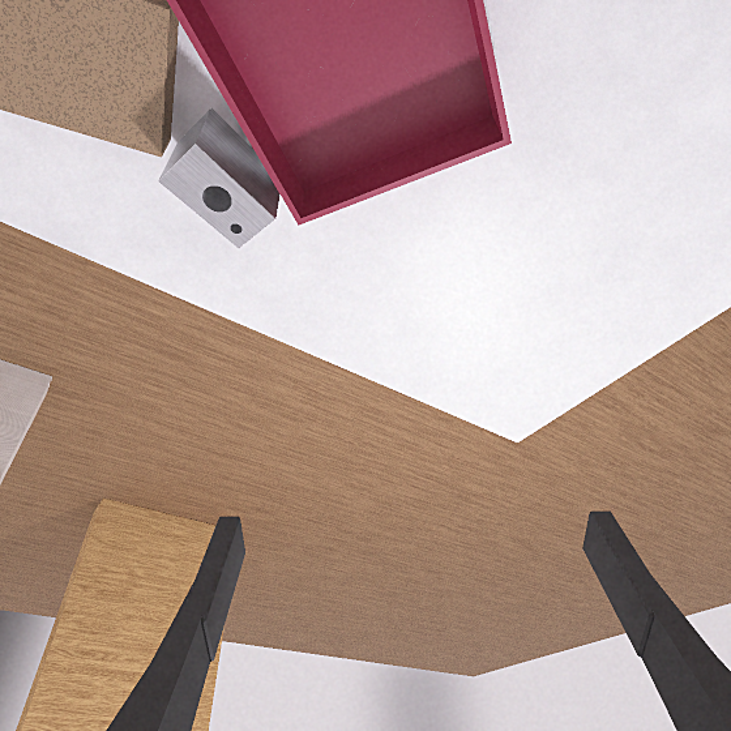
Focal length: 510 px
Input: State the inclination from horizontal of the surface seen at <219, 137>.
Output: 90°
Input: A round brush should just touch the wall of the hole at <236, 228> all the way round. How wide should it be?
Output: 0.4 in
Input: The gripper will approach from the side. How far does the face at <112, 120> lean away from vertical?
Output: 90°
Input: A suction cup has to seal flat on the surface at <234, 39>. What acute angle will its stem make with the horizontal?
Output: 90°
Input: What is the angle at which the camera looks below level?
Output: 42°
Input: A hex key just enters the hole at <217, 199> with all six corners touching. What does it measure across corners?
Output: 0.9 in
